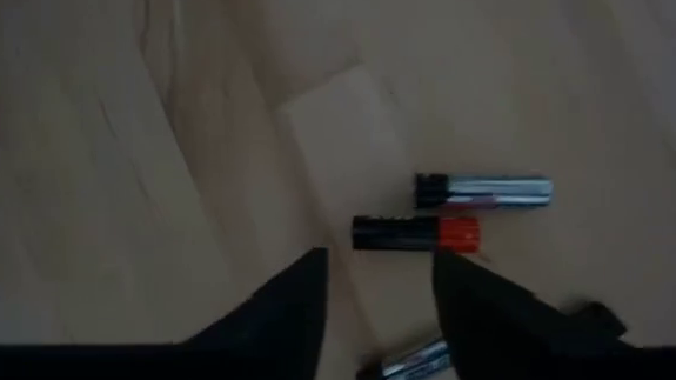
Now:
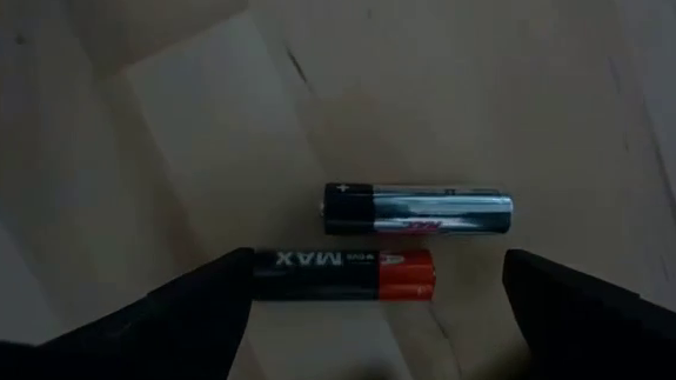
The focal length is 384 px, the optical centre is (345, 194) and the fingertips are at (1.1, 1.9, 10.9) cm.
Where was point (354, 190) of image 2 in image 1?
[435, 177]
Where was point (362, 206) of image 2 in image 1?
[441, 188]
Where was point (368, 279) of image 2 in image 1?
[434, 236]
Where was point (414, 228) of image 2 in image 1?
[476, 203]
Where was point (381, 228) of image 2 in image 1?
[452, 203]
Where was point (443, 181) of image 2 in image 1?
[501, 170]
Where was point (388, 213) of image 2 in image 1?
[459, 193]
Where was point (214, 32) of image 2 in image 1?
[341, 80]
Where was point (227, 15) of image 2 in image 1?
[349, 69]
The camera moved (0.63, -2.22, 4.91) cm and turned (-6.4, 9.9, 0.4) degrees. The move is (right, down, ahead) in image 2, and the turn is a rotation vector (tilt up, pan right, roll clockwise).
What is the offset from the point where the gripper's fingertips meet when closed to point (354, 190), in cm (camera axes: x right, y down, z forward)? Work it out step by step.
Same point in image 1: (435, 177)
Lens distortion: small
Corrected for the turn = (435, 177) rotated by (6.4, -9.9, -0.4) degrees = (367, 134)
Parallax in y = 134 - 190 = -56 px
Pixels from centre = 134 - 194 = -60 px
Depth = (focal length * move down - pixels from centre * move ahead) / parallax = (384 * (-2.22) - (-60) * 4.91) / (-56) = (-852.48 - (-294.6)) / (-56) = -557.88 / (-56) = 10.0 cm
Right of the camera = (x - centre x) * depth / focal length = (354 - 345) * 10.0 / 384 = 0.2 cm
Down from the camera = (y - centre y) * depth / focal length = (190 - 194) * 10.0 / 384 = -0.1 cm
Offset = (right, down, depth) - fingertips = (0.2, -0.1, 10.0) - (1.1, 1.9, 10.9) = (-0.9, -2.0, -0.9) cm
If I closed now, would that point be between the fingertips? no
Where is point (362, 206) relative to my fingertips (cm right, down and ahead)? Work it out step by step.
Same point in image 1: (441, 188)
Lens distortion: small
Corrected for the turn = (441, 188) rotated by (6.4, -9.9, -0.4) degrees = (373, 145)
Parallax in y = 145 - 206 = -61 px
Pixels from centre = 145 - 194 = -49 px
Depth = (focal length * move down - pixels from centre * move ahead) / parallax = (384 * (-2.22) - (-49) * 4.91) / (-61) = (-852.48 - (-240.59)) / (-61) = -611.89 / (-61) = 10.0 cm
Right of the camera = (x - centre x) * depth / focal length = (362 - 345) * 10.0 / 384 = 0.4 cm
Down from the camera = (y - centre y) * depth / focal length = (206 - 194) * 10.0 / 384 = 0.3 cm
Offset = (right, down, depth) - fingertips = (0.4, 0.3, 10.0) - (1.1, 1.9, 10.9) = (-0.7, -1.6, -0.9) cm
If I closed now, would that point be between the fingertips? maybe
